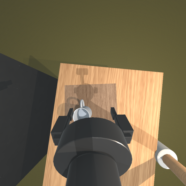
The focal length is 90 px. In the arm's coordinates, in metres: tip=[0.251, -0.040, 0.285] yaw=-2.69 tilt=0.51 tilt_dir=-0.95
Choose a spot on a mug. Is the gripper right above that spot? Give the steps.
Mug: at (82, 112)
Where the gripper would land: (97, 102)
Offset right in the picture ~ -0.083 m
Offset up in the picture ~ -0.049 m
Picture right, in the arm's axes = (cos(yaw), sin(yaw)) = (cos(-2.69), sin(-2.69)) = (-0.900, -0.436)
Picture up, in the arm's axes = (-sin(yaw), cos(yaw)) = (0.436, -0.900)
Move = offset right * picture right + offset up * picture up = -0.083 * (-0.900, -0.436) + (-0.049) * (0.436, -0.900) = (0.053, 0.080) m
New position = tip + move = (0.251, -0.040) + (0.053, 0.080) = (0.304, 0.040) m
Distance to move = sqrt(0.053**2 + 0.080**2) = 0.096 m
Lined up (within 0.02 m)? 0.096 >= 0.02, so no
